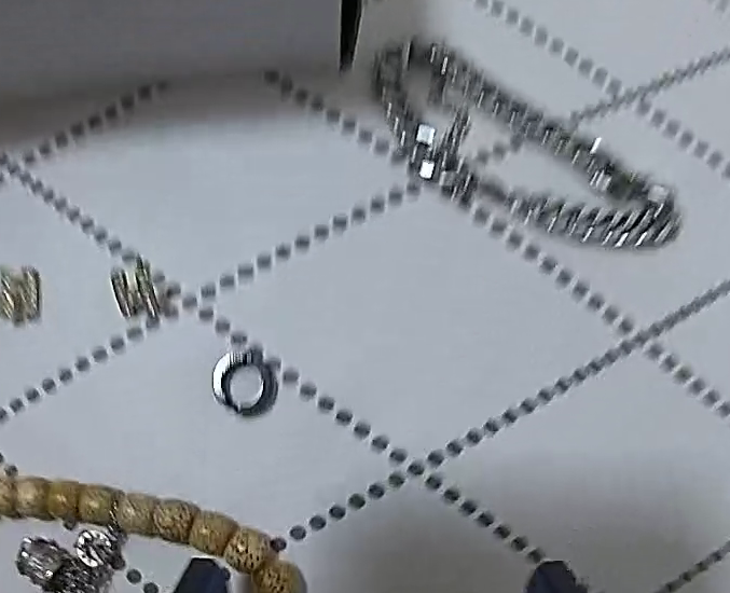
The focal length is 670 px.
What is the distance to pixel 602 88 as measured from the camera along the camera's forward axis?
0.168 m

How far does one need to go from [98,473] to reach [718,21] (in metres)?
0.217

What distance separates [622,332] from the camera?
0.495 feet

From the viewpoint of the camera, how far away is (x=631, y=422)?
0.146 m

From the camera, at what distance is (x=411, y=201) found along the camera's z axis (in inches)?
6.17

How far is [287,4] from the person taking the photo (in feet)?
0.448

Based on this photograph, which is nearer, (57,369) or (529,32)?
(57,369)

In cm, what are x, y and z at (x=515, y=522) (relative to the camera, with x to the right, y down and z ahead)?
(3.4, 5.0, 13.9)

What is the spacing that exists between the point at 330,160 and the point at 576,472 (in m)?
0.093

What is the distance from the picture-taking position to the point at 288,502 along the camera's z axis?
138 mm

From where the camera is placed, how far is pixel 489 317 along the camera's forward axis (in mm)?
151

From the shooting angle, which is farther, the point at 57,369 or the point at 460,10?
the point at 460,10

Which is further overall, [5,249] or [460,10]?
[460,10]

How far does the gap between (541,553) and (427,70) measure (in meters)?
0.122

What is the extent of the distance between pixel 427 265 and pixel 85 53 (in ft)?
0.321

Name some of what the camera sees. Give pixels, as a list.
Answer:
- chain (533,168)

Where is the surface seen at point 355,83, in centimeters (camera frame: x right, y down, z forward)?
(-0.3, -5.5, 16.4)

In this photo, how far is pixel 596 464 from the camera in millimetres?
143
